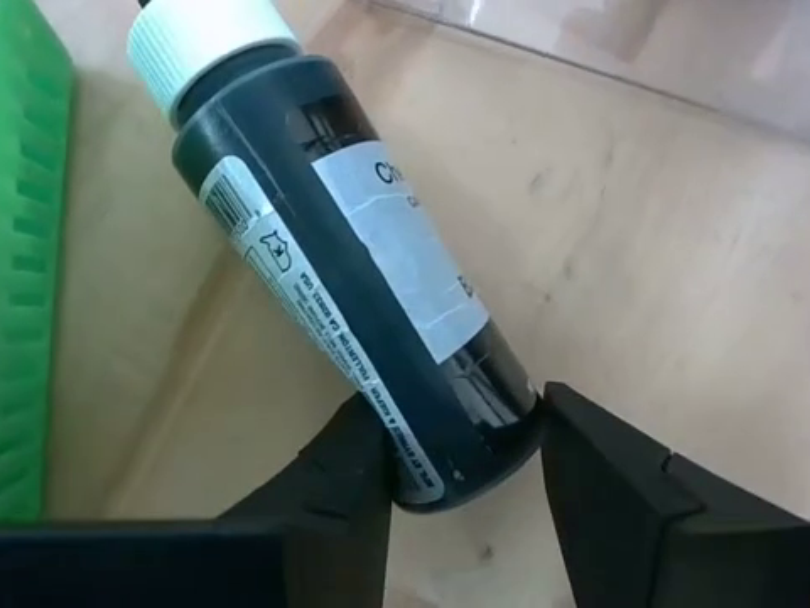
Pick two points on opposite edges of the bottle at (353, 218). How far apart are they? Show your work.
Actual size ≈ 2.8 cm
Opposite edges: (263, 278), (407, 183)
Size in pixels = √((407 - 263)² + (278 - 183)²) = 173 px
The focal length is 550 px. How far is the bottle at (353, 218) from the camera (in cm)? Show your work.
Depth = focal length × actual size / size in pixels = 550 × 2.8 / 173 = 8.9 cm
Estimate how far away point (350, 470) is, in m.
0.07
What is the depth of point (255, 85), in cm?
8.1
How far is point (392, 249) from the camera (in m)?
0.09
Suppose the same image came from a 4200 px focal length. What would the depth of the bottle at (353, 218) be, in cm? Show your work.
Depth = focal length × actual size / size in pixels = 4200 × 2.8 / 173 = 68.0 cm
